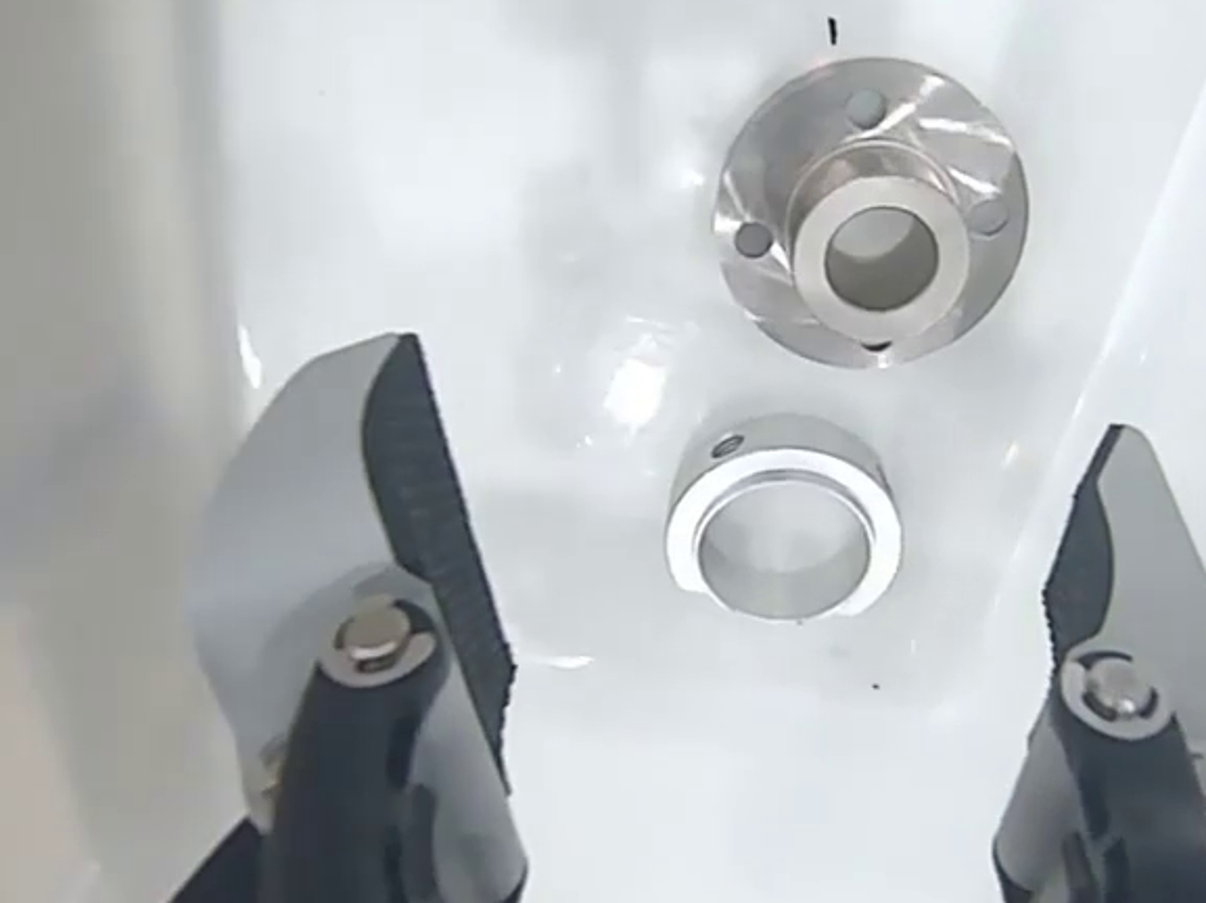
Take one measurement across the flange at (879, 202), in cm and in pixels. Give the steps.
Physical size ≈ 5.5 cm
Edge pixels: (760, 322), (978, 103)
Apparent size = √((978 - 760)² + (322 - 103)²) = 309 px
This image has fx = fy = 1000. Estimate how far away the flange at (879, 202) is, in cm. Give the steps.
Distance = focal length · physical size / apparent size = 1000 · 5.5 / 309 = 17.8 cm
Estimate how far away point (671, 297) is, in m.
0.196
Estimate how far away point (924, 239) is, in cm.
16.8
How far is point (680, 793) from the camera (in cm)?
26.6
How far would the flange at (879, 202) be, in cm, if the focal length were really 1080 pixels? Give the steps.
Distance = focal length · physical size / apparent size = 1080 · 5.5 / 309 = 19.2 cm
